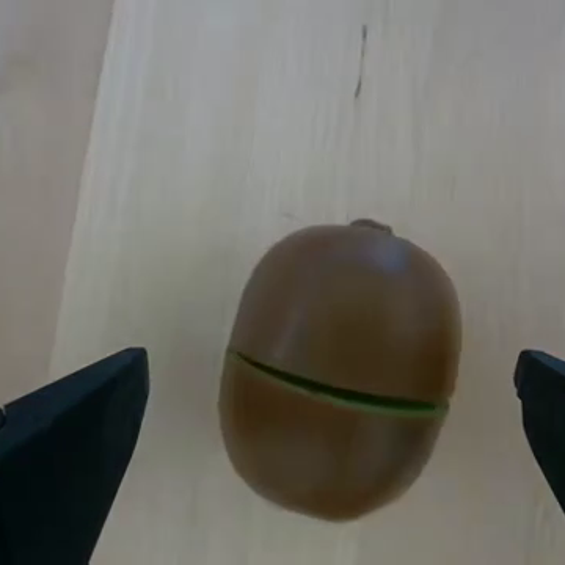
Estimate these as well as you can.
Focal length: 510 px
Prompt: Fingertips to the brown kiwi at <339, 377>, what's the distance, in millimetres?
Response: The fingertips are 16 mm from the brown kiwi at <339, 377>.

